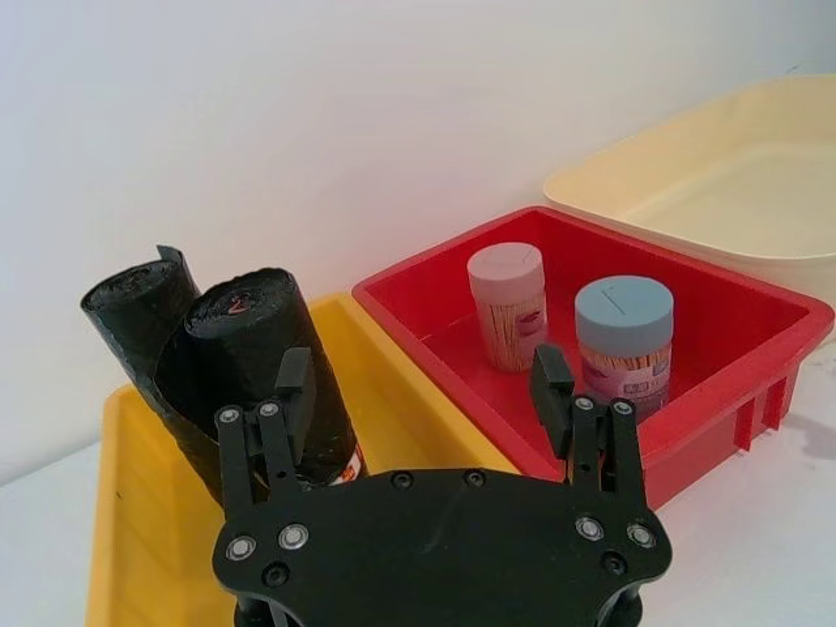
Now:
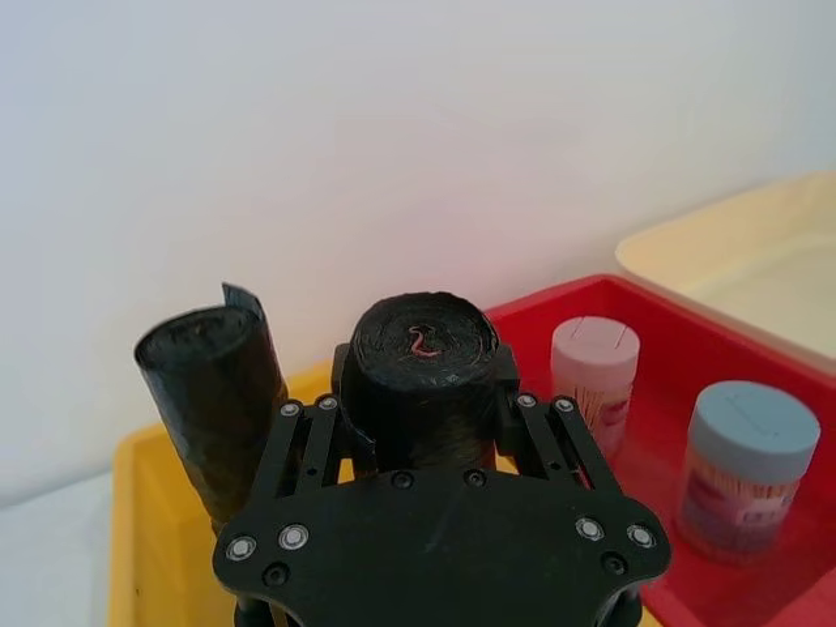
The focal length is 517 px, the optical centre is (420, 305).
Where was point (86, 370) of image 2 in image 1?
[78, 346]
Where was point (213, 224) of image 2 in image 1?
[163, 207]
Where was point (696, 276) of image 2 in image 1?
[635, 200]
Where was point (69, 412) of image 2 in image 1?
[71, 383]
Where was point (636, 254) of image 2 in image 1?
[568, 186]
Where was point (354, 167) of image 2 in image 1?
[281, 141]
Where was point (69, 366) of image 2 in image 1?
[63, 344]
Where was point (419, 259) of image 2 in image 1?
[359, 216]
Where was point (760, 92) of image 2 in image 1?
[677, 15]
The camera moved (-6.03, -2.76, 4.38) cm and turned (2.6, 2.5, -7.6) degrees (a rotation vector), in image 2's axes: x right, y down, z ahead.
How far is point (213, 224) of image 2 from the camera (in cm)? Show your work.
Same point in image 1: (163, 207)
Lens distortion: small
Without the rotation = (163, 207) rotated by (-2.6, -2.5, 7.6) degrees = (151, 194)
Shift in x = 151 − 213 = -62 px
Pixels from centre = 151 − 420 = -269 px
Depth = (focal length × move right − pixels from centre × move ahead) ÷ shift = (517 × (-6.03) − (-269) × 4.38) ÷ (-62) = (-3117.51 − (-1178.22)) ÷ (-62) = -1939.29 ÷ (-62) = 31.3 cm
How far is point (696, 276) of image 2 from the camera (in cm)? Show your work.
Same point in image 1: (635, 200)
Lens distortion: small
Without the rotation = (635, 200) rotated by (-2.6, -2.5, 7.6) degrees = (618, 253)
Shift in x = 618 − 696 = -78 px
Pixels from centre = 618 − 420 = 198 px
Depth = (focal length × move right − pixels from centre × move ahead) ÷ shift = (517 × (-6.03) − 198 × 4.38) ÷ (-78) = (-3117.51 − 867.24) ÷ (-78) = -3984.75 ÷ (-78) = 51.1 cm
